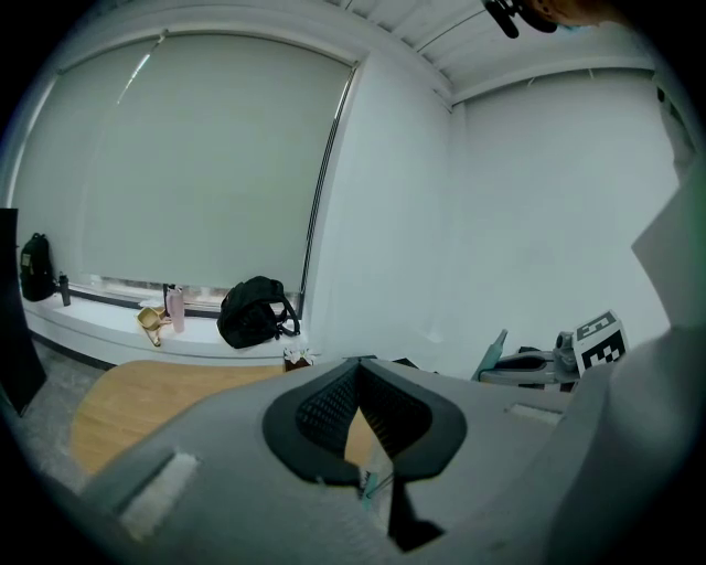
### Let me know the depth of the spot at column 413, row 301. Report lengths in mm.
1309 millimetres or so.

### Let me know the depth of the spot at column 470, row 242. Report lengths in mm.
1129 millimetres or so.

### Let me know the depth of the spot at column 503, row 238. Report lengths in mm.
919 millimetres or so.

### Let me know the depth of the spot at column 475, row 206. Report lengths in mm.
1081 millimetres or so.

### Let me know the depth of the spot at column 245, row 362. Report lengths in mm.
796 millimetres or so.

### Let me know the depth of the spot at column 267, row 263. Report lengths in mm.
976 millimetres or so.

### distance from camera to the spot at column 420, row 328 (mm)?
Around 1439 millimetres.

